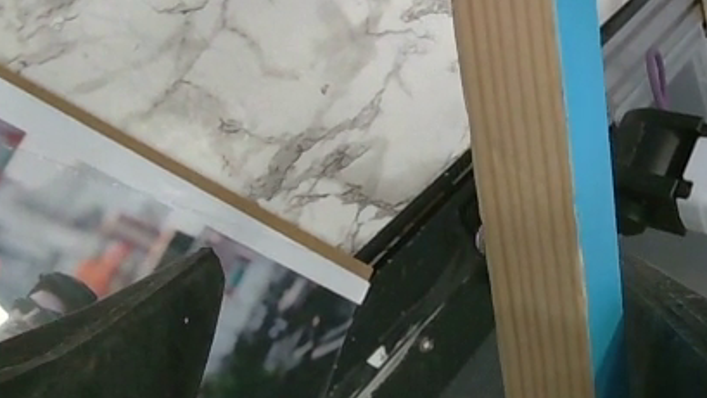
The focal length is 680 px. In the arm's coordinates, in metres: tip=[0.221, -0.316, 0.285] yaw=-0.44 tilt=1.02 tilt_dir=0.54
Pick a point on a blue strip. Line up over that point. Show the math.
Blue strip: at (600, 244)
Spot straight below the gripper: (81, 189)
Error right in the picture ≈ -0.004 m
Error up in the picture ≈ 0.013 m, ignoring height (the point only appears below the landing spot because of the viewpoint)
Picture right, in the arm's axes = (cos(yaw), sin(yaw)) = (cos(-0.44), sin(-0.44)) = (0.905, -0.426)
Picture up, in the arm's axes = (-sin(yaw), cos(yaw)) = (0.426, 0.905)
Move = error right × picture right + error up × picture up = -0.004 × (0.905, -0.426) + 0.013 × (0.426, 0.905) = (0.002, 0.013) m
New position = tip + move = (0.221, -0.316) + (0.002, 0.013) = (0.223, -0.303) m
Length of the move = √(0.002² + 0.013²) = 0.013 m
Lined up to begin with (within 0.02 m)? 0.013 < 0.02, so yes
